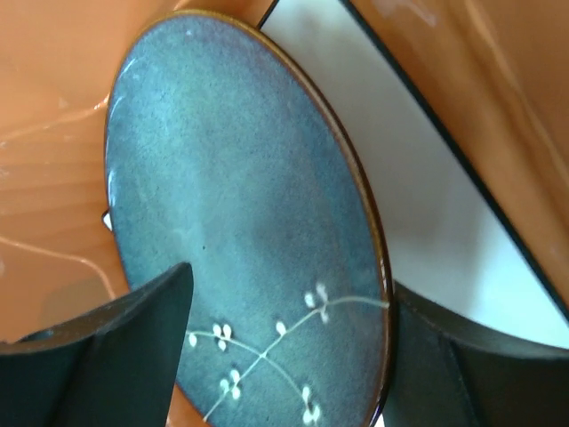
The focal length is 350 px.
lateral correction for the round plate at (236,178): Left
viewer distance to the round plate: 140 millimeters
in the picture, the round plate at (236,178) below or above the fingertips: Above
